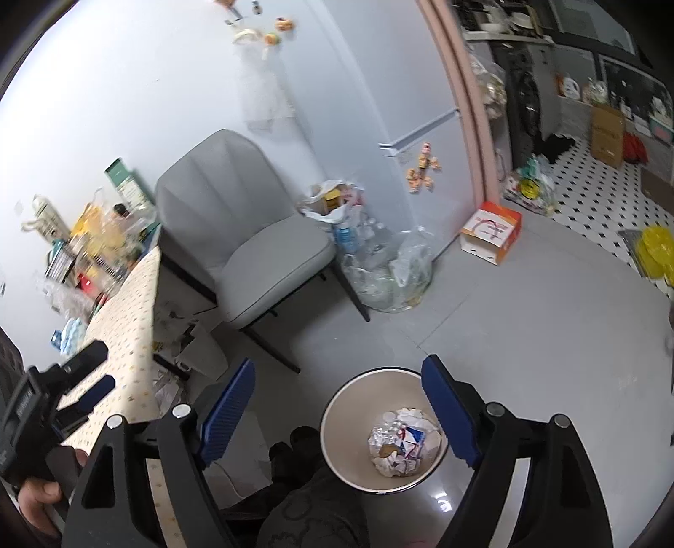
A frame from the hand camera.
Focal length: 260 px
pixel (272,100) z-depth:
34.4 in
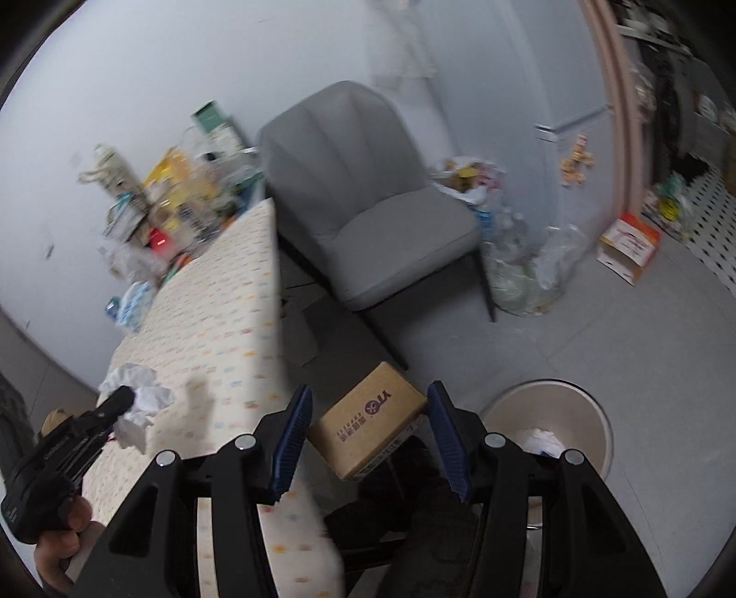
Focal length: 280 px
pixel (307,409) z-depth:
4.3 in
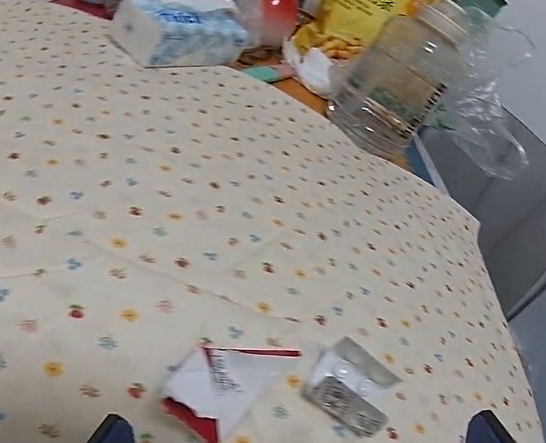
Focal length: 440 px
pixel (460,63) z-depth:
19.7 in
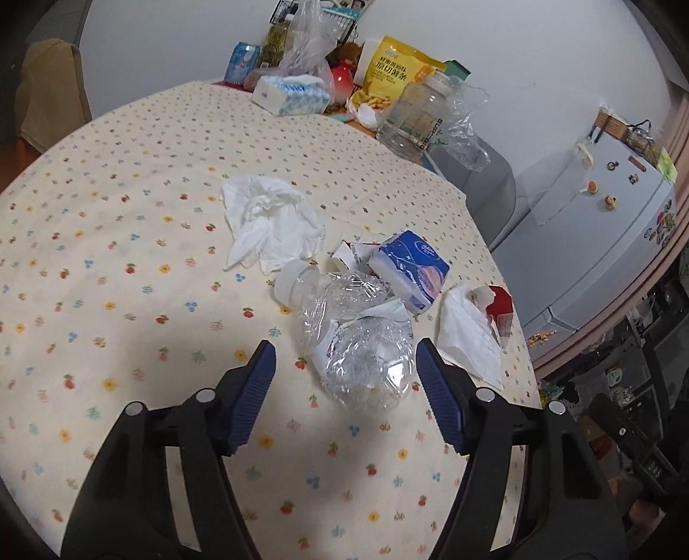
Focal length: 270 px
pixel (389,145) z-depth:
21.2 in
